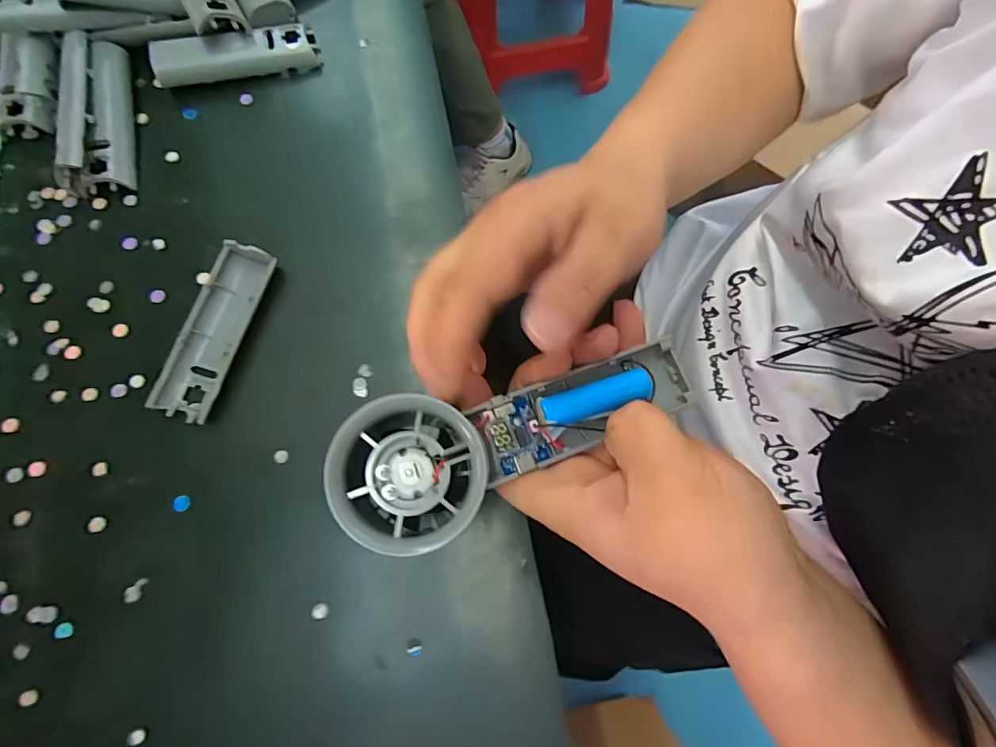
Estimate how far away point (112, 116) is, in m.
0.306
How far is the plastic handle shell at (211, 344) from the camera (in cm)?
28.5
